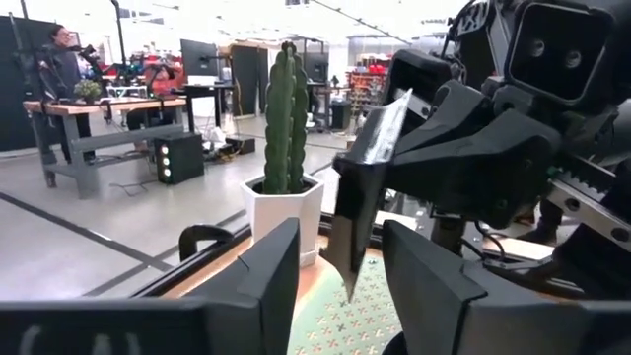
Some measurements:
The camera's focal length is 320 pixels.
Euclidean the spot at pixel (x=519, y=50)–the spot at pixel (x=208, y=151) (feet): 15.4
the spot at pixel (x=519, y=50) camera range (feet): 0.6
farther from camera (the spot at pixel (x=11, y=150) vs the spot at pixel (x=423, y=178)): spot at pixel (x=11, y=150)
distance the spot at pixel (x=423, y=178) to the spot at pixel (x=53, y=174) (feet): 14.7
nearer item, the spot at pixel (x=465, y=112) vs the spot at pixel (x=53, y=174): spot at pixel (x=465, y=112)
